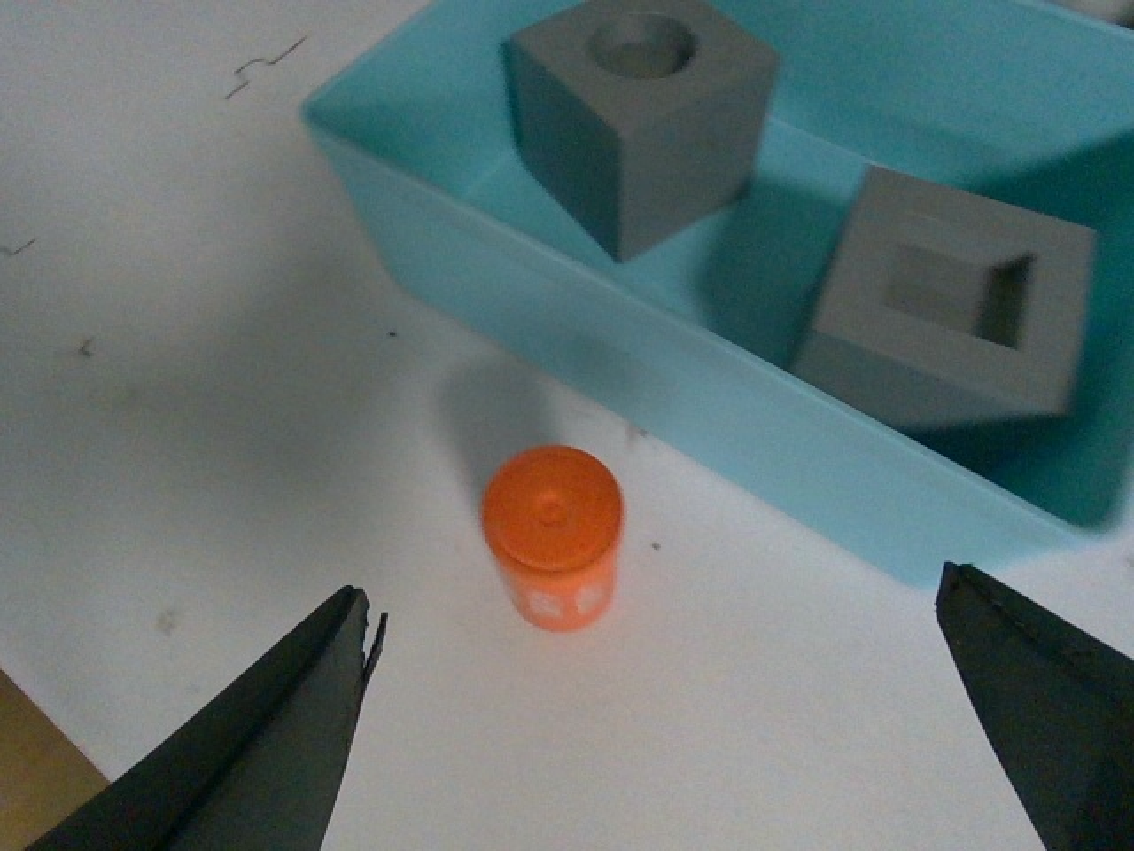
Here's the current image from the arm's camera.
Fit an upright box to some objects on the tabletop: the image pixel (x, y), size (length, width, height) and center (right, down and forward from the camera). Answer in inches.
orange cylinder: [553, 515], [1.8, 1.7, 3.3], [-0.2, 1.9, 10.3] in

